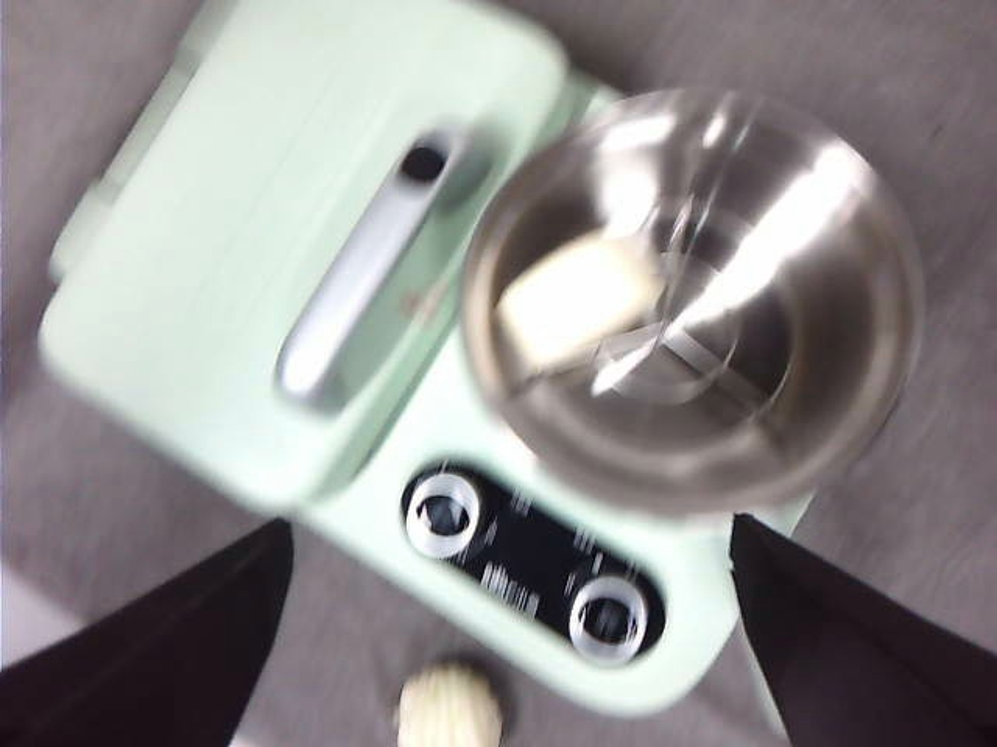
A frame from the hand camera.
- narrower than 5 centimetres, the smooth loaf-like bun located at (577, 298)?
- Yes.
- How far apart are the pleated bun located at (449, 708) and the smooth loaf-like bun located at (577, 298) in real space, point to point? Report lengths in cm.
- About 22 centimetres.
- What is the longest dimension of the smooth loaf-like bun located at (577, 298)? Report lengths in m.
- About 0.06 metres.
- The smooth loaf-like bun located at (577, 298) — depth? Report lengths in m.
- About 0.25 metres.
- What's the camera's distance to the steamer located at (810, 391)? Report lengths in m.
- About 0.25 metres.
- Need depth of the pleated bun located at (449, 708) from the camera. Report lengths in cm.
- About 35 centimetres.
